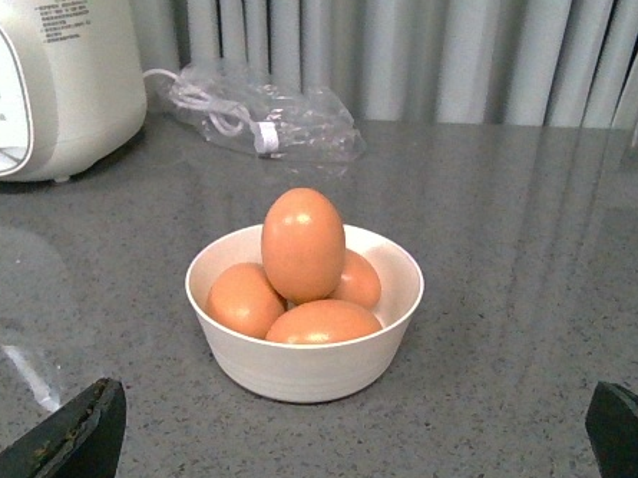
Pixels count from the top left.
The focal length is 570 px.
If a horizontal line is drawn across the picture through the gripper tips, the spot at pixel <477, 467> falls below it.
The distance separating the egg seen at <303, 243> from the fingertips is 17.2 centimetres.
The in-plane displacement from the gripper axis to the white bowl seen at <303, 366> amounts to 0.7 centimetres left and 9.1 centimetres down.
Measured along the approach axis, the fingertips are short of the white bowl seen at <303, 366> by 11.8 centimetres.
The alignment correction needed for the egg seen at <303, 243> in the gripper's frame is 0.7 centimetres left and 5.4 centimetres down.
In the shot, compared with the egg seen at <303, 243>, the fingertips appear lower.
